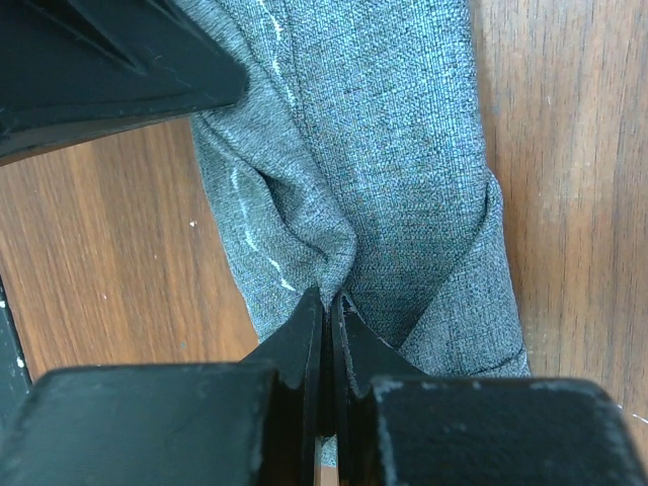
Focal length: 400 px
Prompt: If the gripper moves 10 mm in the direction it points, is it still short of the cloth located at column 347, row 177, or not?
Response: yes

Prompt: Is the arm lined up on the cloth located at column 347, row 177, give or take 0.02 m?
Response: no

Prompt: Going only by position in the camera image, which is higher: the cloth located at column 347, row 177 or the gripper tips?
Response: the cloth located at column 347, row 177

